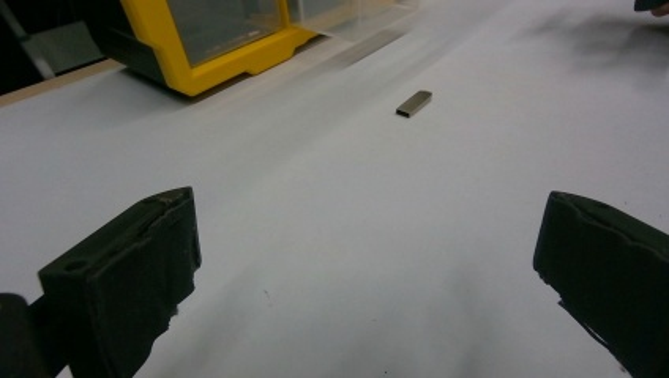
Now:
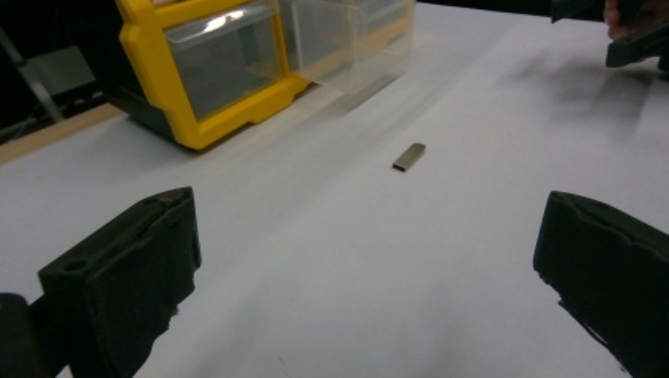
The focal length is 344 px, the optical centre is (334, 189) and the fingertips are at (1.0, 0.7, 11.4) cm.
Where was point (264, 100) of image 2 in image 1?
[262, 48]
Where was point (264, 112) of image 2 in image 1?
[262, 63]
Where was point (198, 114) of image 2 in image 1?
[191, 58]
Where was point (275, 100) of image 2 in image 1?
[274, 50]
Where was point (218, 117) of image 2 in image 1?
[213, 63]
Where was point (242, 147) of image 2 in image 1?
[237, 96]
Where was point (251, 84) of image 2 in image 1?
[249, 34]
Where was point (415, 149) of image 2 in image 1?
[420, 96]
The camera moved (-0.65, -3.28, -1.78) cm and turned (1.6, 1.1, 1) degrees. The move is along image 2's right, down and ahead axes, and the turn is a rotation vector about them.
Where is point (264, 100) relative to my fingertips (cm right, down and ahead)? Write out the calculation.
Match in image 1: (262, 48)
Lens distortion: small
Without the rotation = (262, 48) rotated by (-1.6, -1.1, -1) degrees = (254, 60)
Shift in y = 60 - 100 = -40 px
Pixels from centre = 60 - 189 = -129 px
Depth = (focal length * move down - pixels from centre * move ahead) / shift = (344 * (-3.28) - (-129) * (-1.78)) / (-40) = (-1128.32 - 229.62) / (-40) = -1357.94 / (-40) = 33.9 cm
Right of the camera = (x - centre x) * depth / focal length = (264 - 334) * 33.9 / 344 = -6.9 cm
Down from the camera = (y - centre y) * depth / focal length = (100 - 189) * 33.9 / 344 = -8.8 cm
Offset = (right, down, depth) - fingertips = (-6.9, -8.8, 33.9) - (1.0, 0.7, 11.4) = (-7.9, -9.5, 22.5) cm
Between the fingers? no
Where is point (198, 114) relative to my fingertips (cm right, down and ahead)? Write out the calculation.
Match in image 1: (191, 58)
Lens distortion: small
Without the rotation = (191, 58) rotated by (-1.6, -1.1, -1) degrees = (182, 70)
Shift in y = 70 - 114 = -44 px
Pixels from centre = 70 - 189 = -119 px
Depth = (focal length * move down - pixels from centre * move ahead) / shift = (344 * (-3.28) - (-119) * (-1.78)) / (-44) = (-1128.32 - 211.82) / (-44) = -1340.14 / (-44) = 30.5 cm
Right of the camera ~ -12.2 cm
Down from the camera ~ -6.7 cm
Offset = (right, down, depth) - fingertips = (-12.2, -6.7, 30.5) - (1.0, 0.7, 11.4) = (-13.2, -7.4, 19.1) cm
Between the fingers? no
